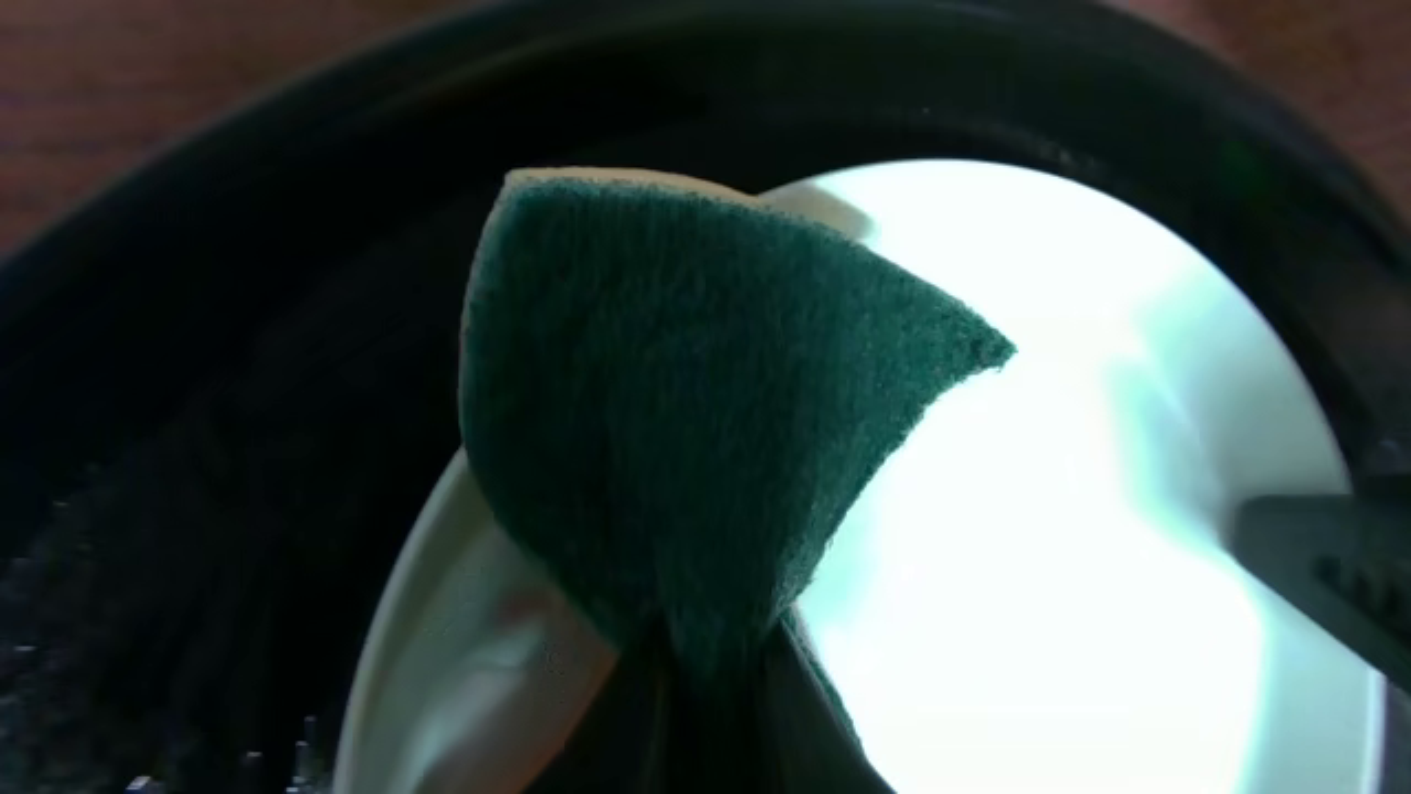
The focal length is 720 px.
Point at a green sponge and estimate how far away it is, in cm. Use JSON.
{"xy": [713, 356], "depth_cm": 8.5}
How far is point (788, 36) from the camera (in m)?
0.111
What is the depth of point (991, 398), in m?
0.133
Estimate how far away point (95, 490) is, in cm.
8.9
